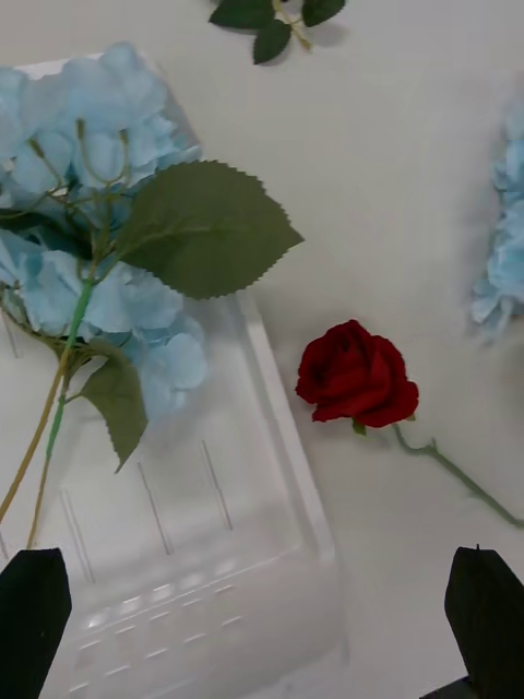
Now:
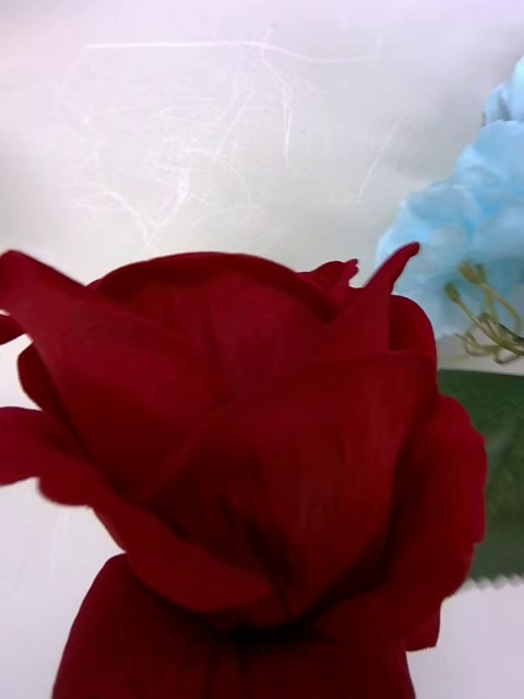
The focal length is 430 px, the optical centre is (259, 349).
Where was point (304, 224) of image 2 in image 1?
[431, 269]
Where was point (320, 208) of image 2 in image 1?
[436, 258]
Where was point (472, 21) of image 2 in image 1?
[468, 134]
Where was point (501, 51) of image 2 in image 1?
[487, 143]
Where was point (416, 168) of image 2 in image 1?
[472, 219]
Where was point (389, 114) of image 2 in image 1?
[448, 197]
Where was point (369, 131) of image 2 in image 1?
[443, 210]
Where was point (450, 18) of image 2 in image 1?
[457, 137]
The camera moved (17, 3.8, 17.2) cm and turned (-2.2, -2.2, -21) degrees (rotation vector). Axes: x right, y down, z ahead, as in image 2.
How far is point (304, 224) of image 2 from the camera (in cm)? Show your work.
Same point in image 1: (431, 269)
Lens distortion: small
With the camera's turn undone = (431, 269) rotated by (2.2, 2.2, 21) degrees = (472, 322)
Disparity in x = 472 - 304 = 168 px
Pixels from centre = 472 - 259 = 213 px
Depth = (focal length * move right - pixels from centre * move ahead) / disparity = (430 * 17 - 213 * 17.2) / 168 = (7310 - 3663.6) / 168 = 3646.4 / 168 = 21.7 cm
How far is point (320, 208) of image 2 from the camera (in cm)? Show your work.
Same point in image 1: (436, 258)
Lens distortion: small
With the camera's turn undone = (436, 258) rotated by (2.2, 2.2, 21) degrees = (481, 314)
Disparity in x = 481 - 320 = 161 px
Pixels from centre = 481 - 259 = 222 px
Depth = (focal length * move right - pixels from centre * move ahead) / disparity = (430 * 17 - 222 * 17.2) / 161 = (7310 - 3818.4) / 161 = 3491.6 / 161 = 21.7 cm
